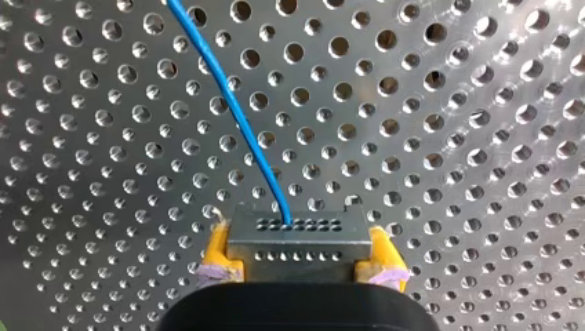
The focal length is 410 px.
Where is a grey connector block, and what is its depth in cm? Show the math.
Location: (309, 251)
Opposite edges: (228, 243), (370, 245)
Size in pixels = √((370 - 228)² + (245 - 243)²) = 142 px
Physical size ≈ 4.0 cm
Depth = focal length · physical size / size in pixels = 410 · 4.0 / 142 = 11.5 cm
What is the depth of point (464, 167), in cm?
20.2
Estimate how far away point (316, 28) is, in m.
0.180
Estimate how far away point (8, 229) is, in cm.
25.2
